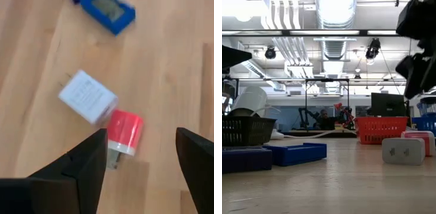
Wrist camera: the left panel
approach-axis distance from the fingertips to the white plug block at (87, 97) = 0.078 m
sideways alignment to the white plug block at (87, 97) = left: 0.049 m
